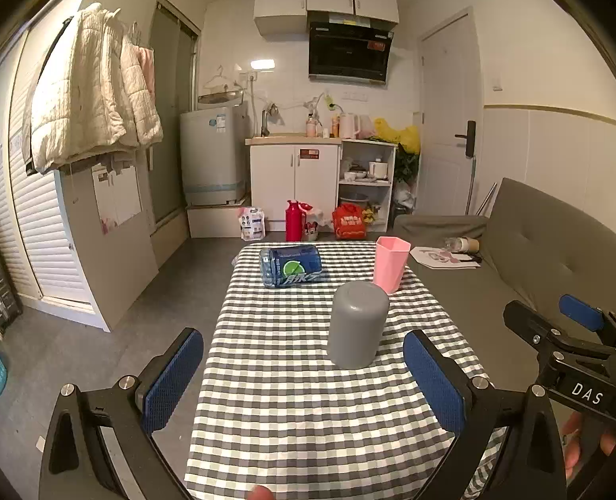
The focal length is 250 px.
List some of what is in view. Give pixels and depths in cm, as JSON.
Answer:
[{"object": "blue bottle", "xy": [291, 265], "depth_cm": 43.7}, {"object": "checked table", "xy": [295, 406], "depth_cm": 23.7}, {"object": "gray cup", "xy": [357, 324], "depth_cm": 25.7}]

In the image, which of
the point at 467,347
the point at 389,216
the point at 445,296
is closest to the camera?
the point at 467,347

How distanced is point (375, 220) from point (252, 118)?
1482mm

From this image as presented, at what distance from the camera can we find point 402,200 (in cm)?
221.1

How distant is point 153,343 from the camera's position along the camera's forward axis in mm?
876

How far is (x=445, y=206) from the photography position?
1.659 metres

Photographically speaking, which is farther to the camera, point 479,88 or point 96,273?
point 479,88

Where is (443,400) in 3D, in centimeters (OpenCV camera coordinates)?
(4.8, 5.2, 6.3)

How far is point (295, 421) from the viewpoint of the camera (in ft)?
0.716

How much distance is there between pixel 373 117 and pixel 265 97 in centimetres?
101.8

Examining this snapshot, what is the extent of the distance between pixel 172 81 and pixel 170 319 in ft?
5.804

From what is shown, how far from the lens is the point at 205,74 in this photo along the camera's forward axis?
5.802 ft

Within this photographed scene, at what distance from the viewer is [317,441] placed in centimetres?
19.6

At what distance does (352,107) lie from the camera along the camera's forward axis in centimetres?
199.2

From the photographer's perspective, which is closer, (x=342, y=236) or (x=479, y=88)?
(x=479, y=88)

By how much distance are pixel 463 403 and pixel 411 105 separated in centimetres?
259.9

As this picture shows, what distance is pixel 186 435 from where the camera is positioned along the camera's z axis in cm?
53.8

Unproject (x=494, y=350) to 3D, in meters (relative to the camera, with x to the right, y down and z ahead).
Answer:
(0.548, 0.286, 0.515)
